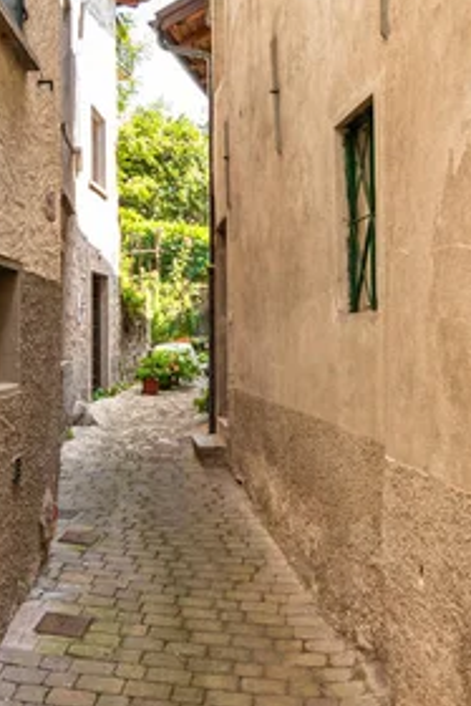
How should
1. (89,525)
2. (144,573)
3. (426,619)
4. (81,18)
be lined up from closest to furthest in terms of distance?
(426,619) < (144,573) < (89,525) < (81,18)

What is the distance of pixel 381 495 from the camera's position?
13.0ft

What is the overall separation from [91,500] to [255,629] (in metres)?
3.54

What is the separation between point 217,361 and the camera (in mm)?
11484

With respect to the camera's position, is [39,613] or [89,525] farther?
[89,525]

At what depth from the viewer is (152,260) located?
71.9 feet

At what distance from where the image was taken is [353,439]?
444 centimetres

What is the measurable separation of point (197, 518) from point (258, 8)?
493cm

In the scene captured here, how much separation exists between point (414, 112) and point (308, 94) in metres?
2.24

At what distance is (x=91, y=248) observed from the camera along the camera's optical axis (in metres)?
14.6

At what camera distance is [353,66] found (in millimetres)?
4450

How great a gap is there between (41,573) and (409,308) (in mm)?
3469

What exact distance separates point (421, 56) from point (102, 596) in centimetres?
380

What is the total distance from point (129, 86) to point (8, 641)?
2123 centimetres

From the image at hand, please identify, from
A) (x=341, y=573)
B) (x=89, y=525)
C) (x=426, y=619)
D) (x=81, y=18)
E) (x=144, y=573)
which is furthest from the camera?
(x=81, y=18)

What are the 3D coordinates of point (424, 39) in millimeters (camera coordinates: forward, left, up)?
(3299, -750, 1264)

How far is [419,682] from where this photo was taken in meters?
3.14

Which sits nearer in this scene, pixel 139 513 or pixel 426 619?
pixel 426 619

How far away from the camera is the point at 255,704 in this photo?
371 cm

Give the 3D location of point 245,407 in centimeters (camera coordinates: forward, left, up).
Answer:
(833, -9, -62)

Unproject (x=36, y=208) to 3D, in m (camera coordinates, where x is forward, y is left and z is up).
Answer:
(5.15, 1.38, 0.99)

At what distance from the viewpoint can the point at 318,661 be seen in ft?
14.0

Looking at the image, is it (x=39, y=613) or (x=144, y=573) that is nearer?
(x=39, y=613)
